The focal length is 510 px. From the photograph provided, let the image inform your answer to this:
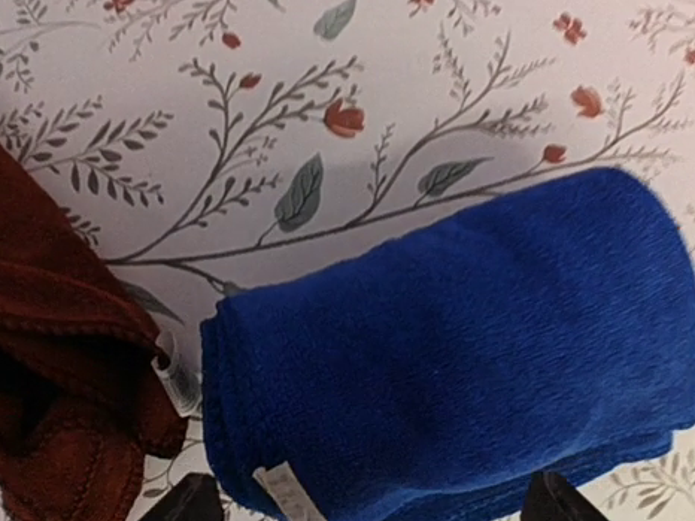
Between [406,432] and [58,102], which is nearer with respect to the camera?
[406,432]

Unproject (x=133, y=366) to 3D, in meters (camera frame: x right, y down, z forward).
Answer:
(-0.068, 0.034, 0.150)

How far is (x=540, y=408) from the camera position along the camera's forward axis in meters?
0.116

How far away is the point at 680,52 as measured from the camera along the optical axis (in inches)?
7.99

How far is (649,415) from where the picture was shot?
131 mm

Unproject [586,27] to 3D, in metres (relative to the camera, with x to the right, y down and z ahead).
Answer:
(0.112, -0.109, 0.204)

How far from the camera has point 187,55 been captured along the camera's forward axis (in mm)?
198

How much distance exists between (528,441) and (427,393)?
0.100 ft

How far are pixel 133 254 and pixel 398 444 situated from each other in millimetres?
124

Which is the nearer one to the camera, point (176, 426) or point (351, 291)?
point (351, 291)

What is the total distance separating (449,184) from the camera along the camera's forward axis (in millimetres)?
188

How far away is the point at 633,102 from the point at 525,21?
0.201ft

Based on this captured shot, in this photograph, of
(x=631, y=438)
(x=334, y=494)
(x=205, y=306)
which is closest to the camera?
(x=334, y=494)

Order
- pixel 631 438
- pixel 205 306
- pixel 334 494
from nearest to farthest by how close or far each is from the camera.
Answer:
pixel 334 494 < pixel 631 438 < pixel 205 306

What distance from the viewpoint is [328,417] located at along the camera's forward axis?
11.5cm

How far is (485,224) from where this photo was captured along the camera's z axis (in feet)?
0.458

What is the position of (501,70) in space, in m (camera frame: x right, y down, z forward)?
(0.065, -0.080, 0.198)

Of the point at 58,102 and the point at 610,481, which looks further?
the point at 58,102

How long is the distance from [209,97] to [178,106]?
14 millimetres

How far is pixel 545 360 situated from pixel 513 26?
15.7cm

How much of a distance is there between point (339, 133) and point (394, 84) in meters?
0.031

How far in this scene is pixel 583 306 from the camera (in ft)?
0.390

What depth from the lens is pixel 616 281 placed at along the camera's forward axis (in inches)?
4.74
